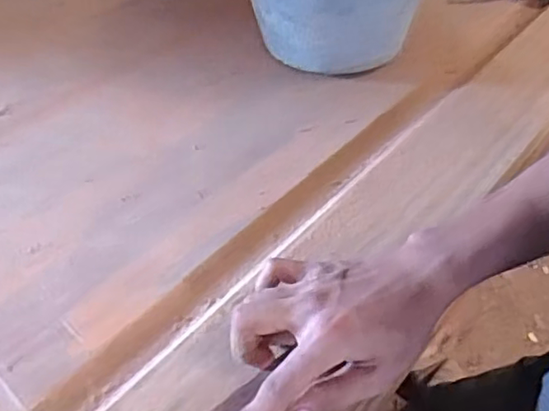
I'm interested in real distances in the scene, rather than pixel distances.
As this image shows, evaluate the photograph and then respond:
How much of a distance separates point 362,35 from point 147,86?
23.0 centimetres

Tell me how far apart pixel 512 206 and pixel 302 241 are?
0.534ft

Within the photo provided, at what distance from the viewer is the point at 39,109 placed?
0.588 m

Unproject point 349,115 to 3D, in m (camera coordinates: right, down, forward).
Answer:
(0.076, -0.091, 0.585)

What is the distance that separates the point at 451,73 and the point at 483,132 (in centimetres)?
11.7

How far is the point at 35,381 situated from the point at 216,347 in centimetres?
11.8

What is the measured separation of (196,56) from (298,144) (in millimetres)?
180

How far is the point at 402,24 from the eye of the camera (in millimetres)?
589

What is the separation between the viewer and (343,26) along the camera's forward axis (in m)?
0.561

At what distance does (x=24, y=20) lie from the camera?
0.692m

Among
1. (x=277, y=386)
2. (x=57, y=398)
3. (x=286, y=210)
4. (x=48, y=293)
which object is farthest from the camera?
(x=286, y=210)

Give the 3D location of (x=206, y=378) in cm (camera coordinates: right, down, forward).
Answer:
(-4.3, 11.0, 40.7)

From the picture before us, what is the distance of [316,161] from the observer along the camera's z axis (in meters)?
0.546

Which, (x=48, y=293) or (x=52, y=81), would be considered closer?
(x=48, y=293)

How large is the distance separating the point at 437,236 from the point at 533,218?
0.221 ft

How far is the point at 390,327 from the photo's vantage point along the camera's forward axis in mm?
369

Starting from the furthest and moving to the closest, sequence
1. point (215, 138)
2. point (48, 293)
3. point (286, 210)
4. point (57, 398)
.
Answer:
point (215, 138), point (286, 210), point (48, 293), point (57, 398)

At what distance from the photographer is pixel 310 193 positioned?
52.5cm

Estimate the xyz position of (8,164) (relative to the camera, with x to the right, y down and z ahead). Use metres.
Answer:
(-0.234, -0.038, 0.540)

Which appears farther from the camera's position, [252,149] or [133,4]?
[133,4]

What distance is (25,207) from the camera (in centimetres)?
50.7

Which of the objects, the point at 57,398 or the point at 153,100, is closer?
the point at 57,398

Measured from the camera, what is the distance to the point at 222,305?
445 millimetres
